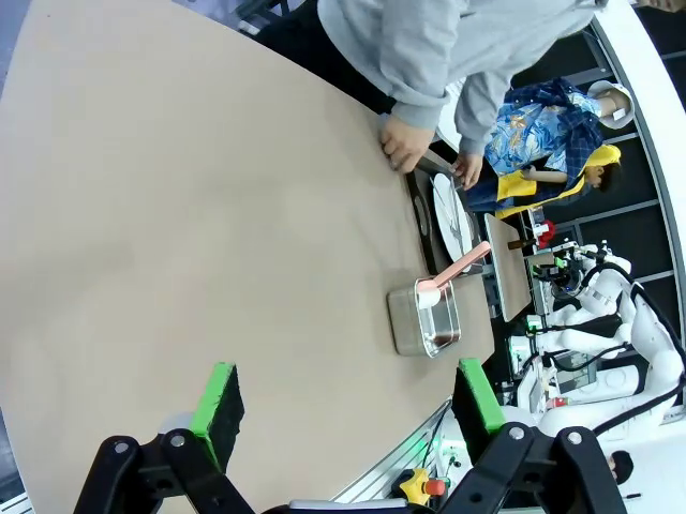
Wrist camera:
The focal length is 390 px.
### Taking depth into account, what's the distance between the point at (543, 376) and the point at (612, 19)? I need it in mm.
Somewhere around 4417 millimeters.

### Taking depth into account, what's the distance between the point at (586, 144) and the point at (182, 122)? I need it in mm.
Somewhere around 1871 millimeters.

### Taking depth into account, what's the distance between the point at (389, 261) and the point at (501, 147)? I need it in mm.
Somewhere around 1484 millimeters.

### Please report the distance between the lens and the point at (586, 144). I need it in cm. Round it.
Roughly 157 centimeters.

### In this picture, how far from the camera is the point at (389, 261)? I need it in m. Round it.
I'd estimate 0.65 meters.

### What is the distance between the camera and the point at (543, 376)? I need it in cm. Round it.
Close to 236 centimeters.

